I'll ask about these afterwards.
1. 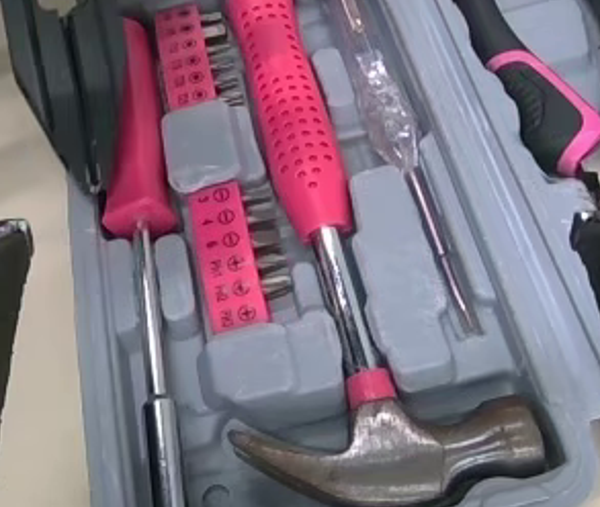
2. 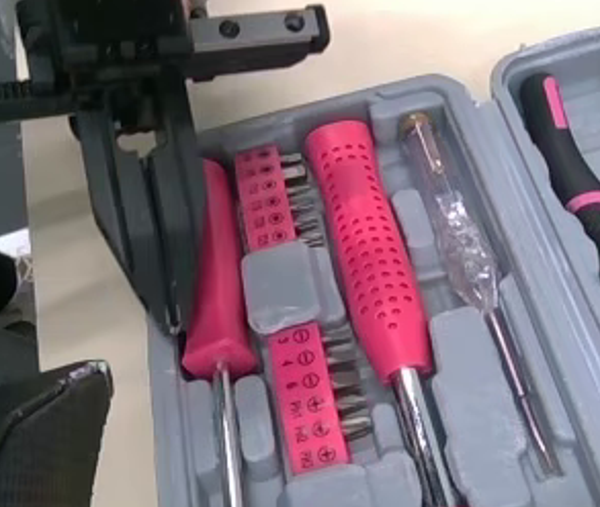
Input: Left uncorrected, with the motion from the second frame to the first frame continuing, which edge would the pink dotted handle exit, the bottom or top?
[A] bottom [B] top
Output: [B] top
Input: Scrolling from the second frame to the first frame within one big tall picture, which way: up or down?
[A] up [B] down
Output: [B] down
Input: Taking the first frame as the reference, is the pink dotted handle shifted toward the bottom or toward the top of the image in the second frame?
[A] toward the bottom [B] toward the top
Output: [A] toward the bottom
